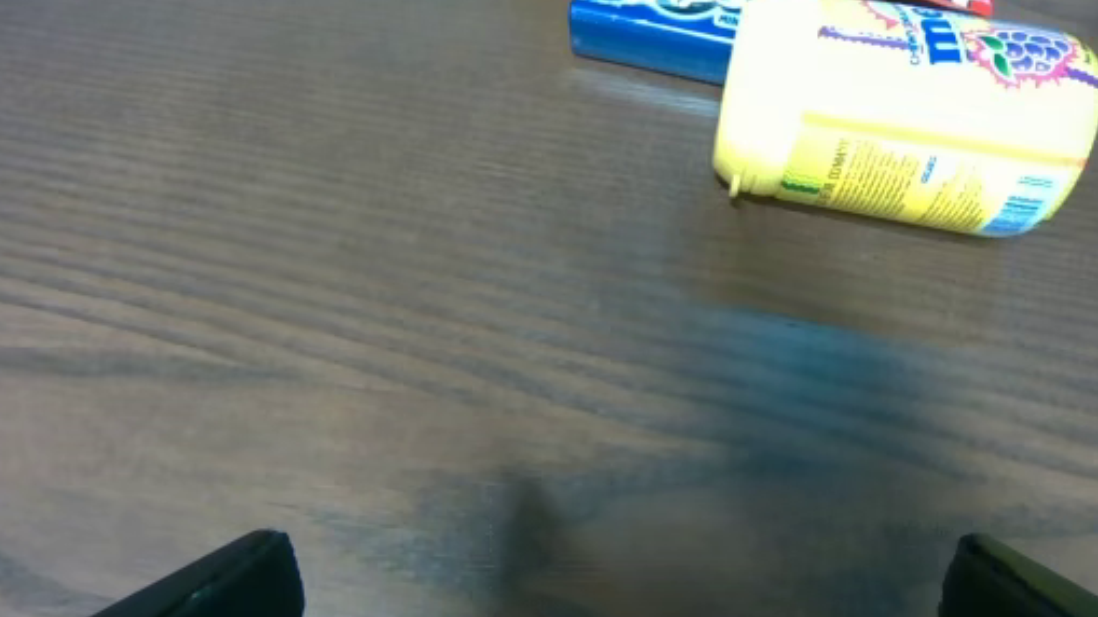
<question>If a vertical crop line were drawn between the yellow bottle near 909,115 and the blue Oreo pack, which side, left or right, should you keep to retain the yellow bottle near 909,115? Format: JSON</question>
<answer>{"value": "right"}</answer>
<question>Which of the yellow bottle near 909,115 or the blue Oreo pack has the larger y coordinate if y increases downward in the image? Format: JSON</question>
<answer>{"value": "the yellow bottle"}</answer>
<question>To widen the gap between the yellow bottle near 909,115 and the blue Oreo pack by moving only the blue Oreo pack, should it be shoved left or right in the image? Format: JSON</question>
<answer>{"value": "left"}</answer>
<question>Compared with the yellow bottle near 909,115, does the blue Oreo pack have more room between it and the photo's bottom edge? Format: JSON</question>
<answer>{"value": "yes"}</answer>
